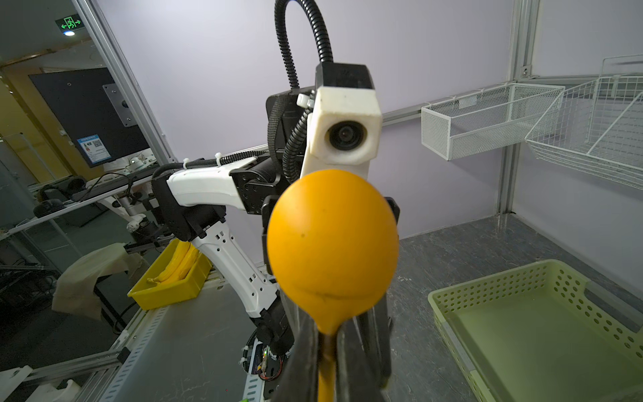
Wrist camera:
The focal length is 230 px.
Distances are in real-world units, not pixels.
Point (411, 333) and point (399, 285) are 4.9 inches apart.
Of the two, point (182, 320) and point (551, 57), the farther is point (182, 320).
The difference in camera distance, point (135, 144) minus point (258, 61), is 5.0 inches.
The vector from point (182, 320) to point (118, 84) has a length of 25.1 inches.
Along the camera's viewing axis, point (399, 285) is 24.3 inches out.
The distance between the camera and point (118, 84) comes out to 22.5 inches.
